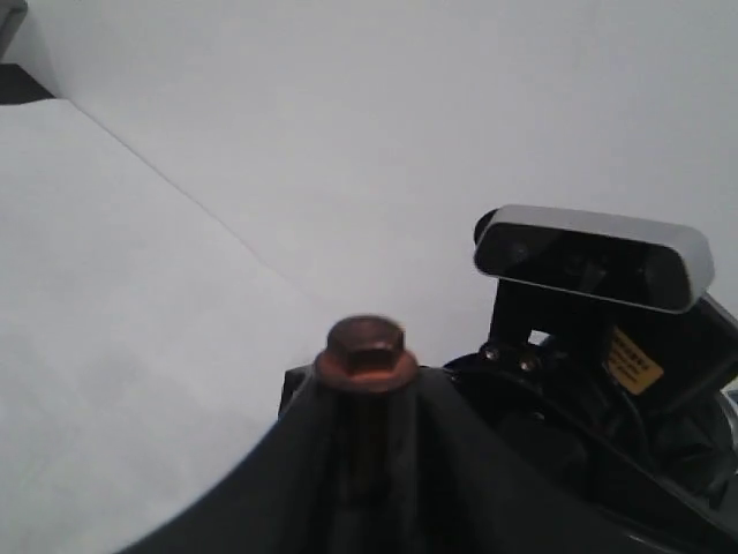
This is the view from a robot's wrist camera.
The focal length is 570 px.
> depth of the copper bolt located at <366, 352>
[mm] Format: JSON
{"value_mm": 104}
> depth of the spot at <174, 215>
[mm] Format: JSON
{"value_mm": 631}
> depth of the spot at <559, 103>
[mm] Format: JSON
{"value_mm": 558}
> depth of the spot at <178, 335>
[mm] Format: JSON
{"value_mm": 505}
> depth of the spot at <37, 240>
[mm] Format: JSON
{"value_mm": 473}
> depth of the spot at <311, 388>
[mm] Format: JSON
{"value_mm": 104}
